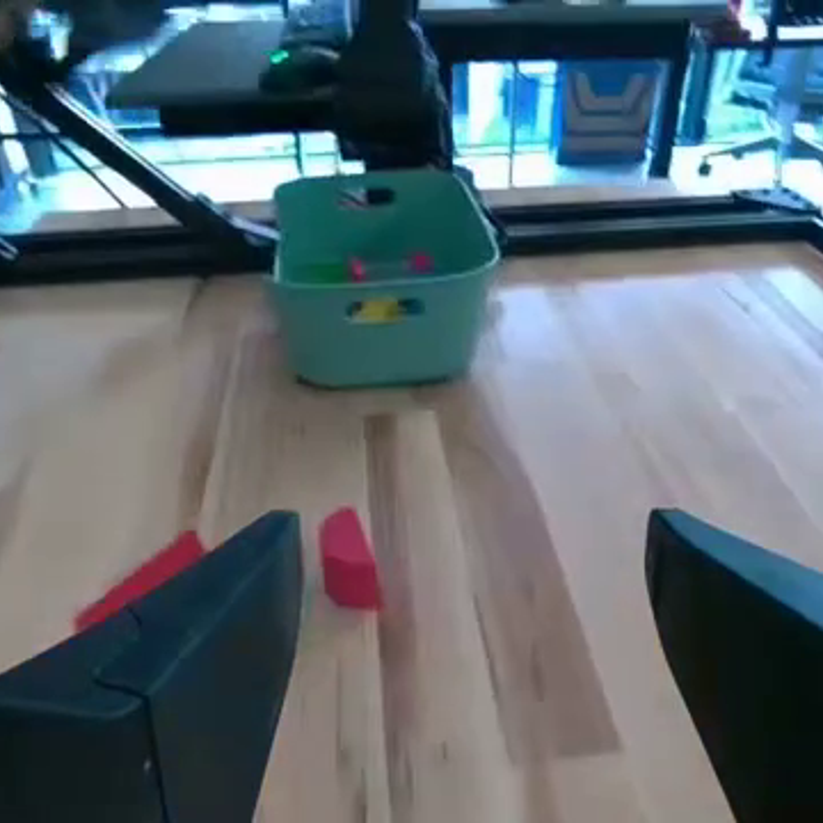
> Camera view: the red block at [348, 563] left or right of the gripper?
Hmm, left.
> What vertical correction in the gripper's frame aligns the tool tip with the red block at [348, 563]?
You'd move 11.6cm down.
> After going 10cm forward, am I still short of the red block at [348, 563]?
Yes.
